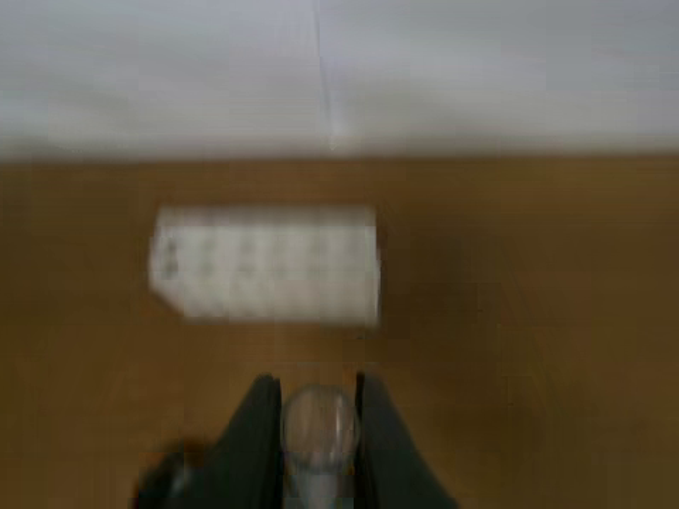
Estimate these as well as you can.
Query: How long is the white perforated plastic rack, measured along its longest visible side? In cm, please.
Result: Roughly 17.9 centimetres.
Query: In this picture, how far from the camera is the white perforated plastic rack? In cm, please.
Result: Roughly 35.1 centimetres.
